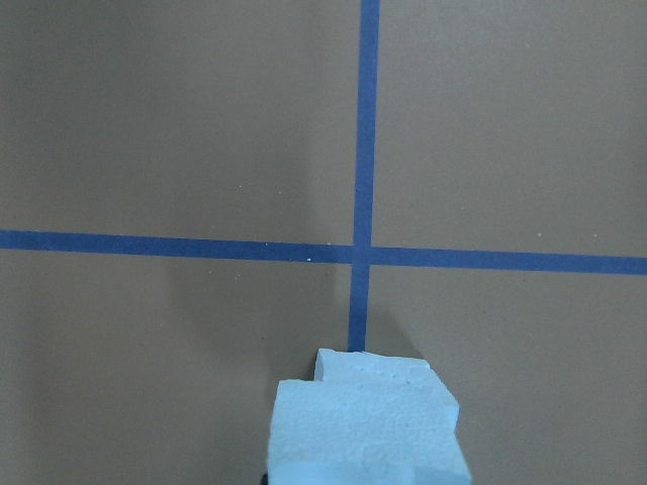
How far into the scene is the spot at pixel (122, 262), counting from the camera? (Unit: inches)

9.9 inches

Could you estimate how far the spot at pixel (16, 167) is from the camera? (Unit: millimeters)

243 millimeters

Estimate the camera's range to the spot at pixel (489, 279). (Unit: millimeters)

262 millimeters

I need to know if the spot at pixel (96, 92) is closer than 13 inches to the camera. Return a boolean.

true

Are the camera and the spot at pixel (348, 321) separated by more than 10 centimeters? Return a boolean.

true

